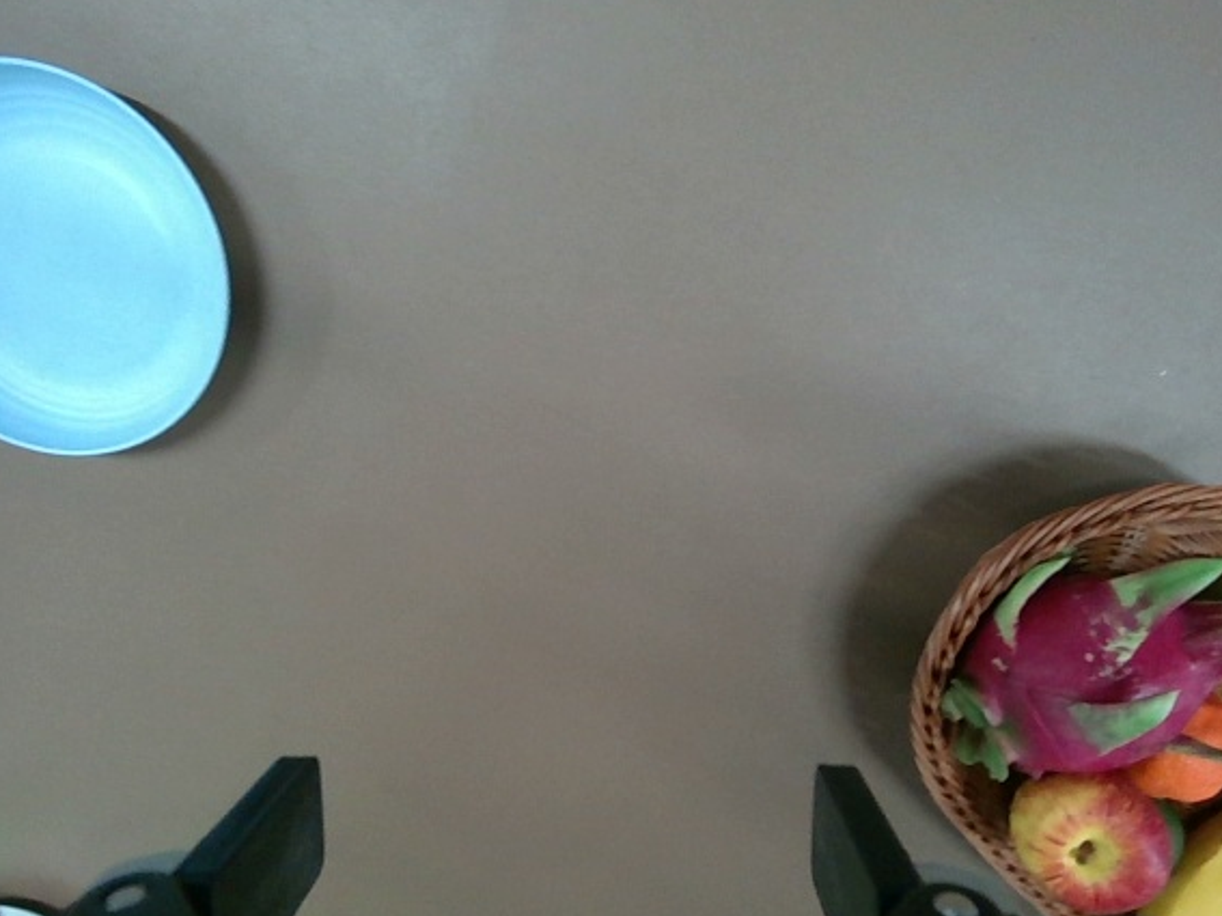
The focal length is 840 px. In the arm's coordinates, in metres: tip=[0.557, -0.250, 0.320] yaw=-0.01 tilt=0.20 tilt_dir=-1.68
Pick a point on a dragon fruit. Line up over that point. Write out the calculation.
Dragon fruit: pixel (1085, 675)
Going straight down, the gripper lands at: (613, 447)
Error right in the image: about 0.223 m
Error up in the image: about -0.088 m
Image right, in the arm's axes = (cos(yaw), sin(yaw)) = (cos(-0.01), sin(-0.01)) = (1.000, -0.010)
Image up, in the arm's axes = (-sin(yaw), cos(yaw)) = (0.010, 1.000)
Move = error right * image right + error up * image up = 0.223 * (1.000, -0.010) + (-0.088) * (0.010, 1.000) = (0.222, -0.090) m
Target = tip + move = (0.557, -0.250) + (0.222, -0.090) = (0.779, -0.340) m
Length of the move = sqrt(0.222^2 + (-0.090)^2) = 0.240 m
Lined up before moving (within 0.02 m)? 0.240 >= 0.02, so no
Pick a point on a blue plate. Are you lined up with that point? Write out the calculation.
Blue plate: pixel (76, 255)
Going straight down, the gripper lands at: (613, 447)
Error right in the image: about -0.287 m
Error up in the image: about 0.111 m
Image right, in the arm's axes = (cos(yaw), sin(yaw)) = (cos(-0.01), sin(-0.01)) = (1.000, -0.010)
Image up, in the arm's axes = (-sin(yaw), cos(yaw)) = (0.010, 1.000)
Move = error right * image right + error up * image up = -0.287 * (1.000, -0.010) + 0.111 * (0.010, 1.000) = (-0.286, 0.114) m
Target = tip + move = (0.557, -0.250) + (-0.286, 0.114) = (0.271, -0.136) m
Length of the move = sqrt((-0.286)^2 + 0.114^2) = 0.308 m
Lined up (within 0.02 m)? 0.308 >= 0.02, so no
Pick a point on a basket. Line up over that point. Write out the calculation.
Basket: pixel (1190, 514)
Going straight down, the gripper lands at: (613, 447)
Error right in the image: about 0.286 m
Error up in the image: about -0.021 m
Image right, in the arm's axes = (cos(yaw), sin(yaw)) = (cos(-0.01), sin(-0.01)) = (1.000, -0.010)
Image up, in the arm's axes = (-sin(yaw), cos(yaw)) = (0.010, 1.000)
Move = error right * image right + error up * image up = 0.286 * (1.000, -0.010) + (-0.021) * (0.010, 1.000) = (0.286, -0.024) m
Target = tip + move = (0.557, -0.250) + (0.286, -0.024) = (0.843, -0.274) m
Length of the move = sqrt(0.286^2 + (-0.024)^2) = 0.287 m
Lined up before moving (within 0.02 m)? 0.287 >= 0.02, so no
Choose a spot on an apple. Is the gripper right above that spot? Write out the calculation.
Apple: pixel (1091, 833)
Going straight down, the gripper lands at: (613, 447)
Error right in the image: about 0.239 m
Error up in the image: about -0.175 m
Image right, in the arm's axes = (cos(yaw), sin(yaw)) = (cos(-0.01), sin(-0.01)) = (1.000, -0.010)
Image up, in the arm's axes = (-sin(yaw), cos(yaw)) = (0.010, 1.000)
Move = error right * image right + error up * image up = 0.239 * (1.000, -0.010) + (-0.175) * (0.010, 1.000) = (0.237, -0.177) m
Target = tip + move = (0.557, -0.250) + (0.237, -0.177) = (0.794, -0.427) m
Length of the move = sqrt(0.237^2 + (-0.177)^2) = 0.296 m
Lined up (within 0.02 m)? 0.296 >= 0.02, so no
